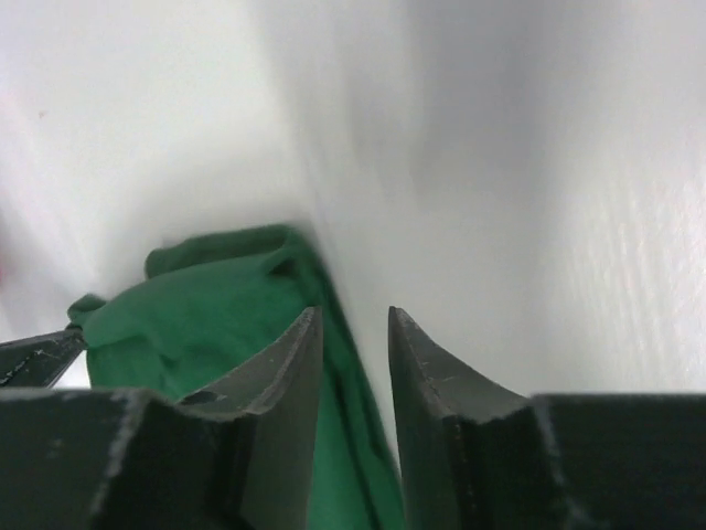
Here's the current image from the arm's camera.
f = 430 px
- At what distance from the camera does the spot at pixel (687, 382) appear?
a: 0.288 m
b: 0.074 m
c: 0.146 m
d: 0.568 m
- c
- From the camera, how far is the spot at pixel (61, 295)?
a: 1.485 m
b: 0.390 m
c: 0.761 m
- b
- Please report the distance between the lens and the spot at pixel (348, 278).
a: 1.579 m
b: 0.408 m
c: 0.207 m
d: 0.802 m
- c
- I want to know how far the spot at pixel (436, 151) is from the camera.
a: 0.172 m
b: 0.354 m
c: 0.084 m
- a
- Camera-to-spot at pixel (396, 230) range?
a: 0.188 m
b: 0.110 m
- a
